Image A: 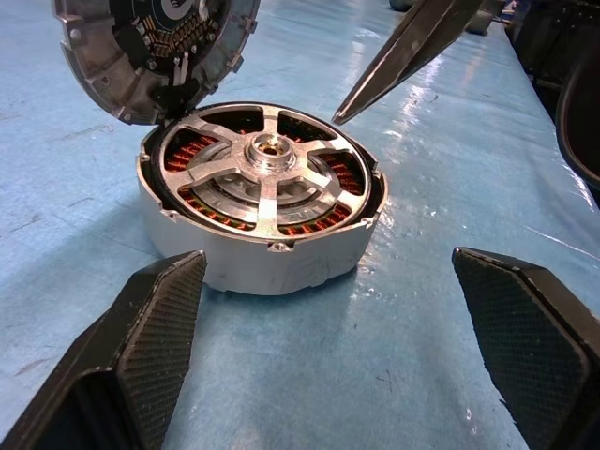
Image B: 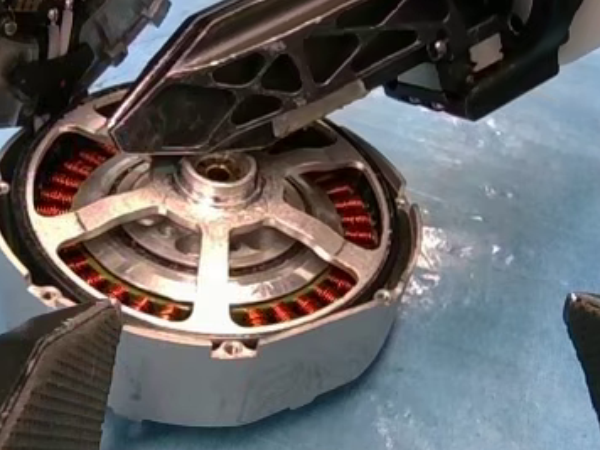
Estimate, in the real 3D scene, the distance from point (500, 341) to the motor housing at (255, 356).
8.1 cm
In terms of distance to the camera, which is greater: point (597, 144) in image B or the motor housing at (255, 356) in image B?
point (597, 144) in image B
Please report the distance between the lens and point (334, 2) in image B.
13.4 cm
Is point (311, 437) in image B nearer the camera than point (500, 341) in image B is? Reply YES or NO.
YES
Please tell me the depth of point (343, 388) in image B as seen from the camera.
14.8 cm
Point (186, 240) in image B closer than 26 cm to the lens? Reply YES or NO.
YES
